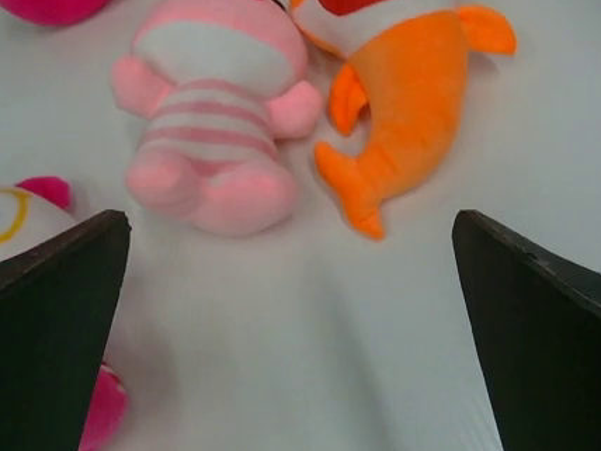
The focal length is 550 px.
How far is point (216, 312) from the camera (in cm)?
32.4
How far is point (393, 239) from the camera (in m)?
0.330
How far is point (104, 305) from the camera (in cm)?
13.0
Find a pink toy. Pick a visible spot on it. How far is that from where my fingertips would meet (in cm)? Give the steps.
Where the fingertips would meet: at (289, 221), depth ≈ 14.9 cm
Pink toy: at (214, 68), depth ≈ 33.5 cm
Ahead = object depth - fingertip depth = 33.5 - 14.9 = 18.6 cm
Right of the fingertips ≈ -5.1 cm
Down from the fingertips ≈ -6.8 cm
Distance = sqrt(ahead^2 + right^2 + down^2) = sqrt(18.6^2 + (-5.1)^2 + (-6.8)^2) = 20.5 cm
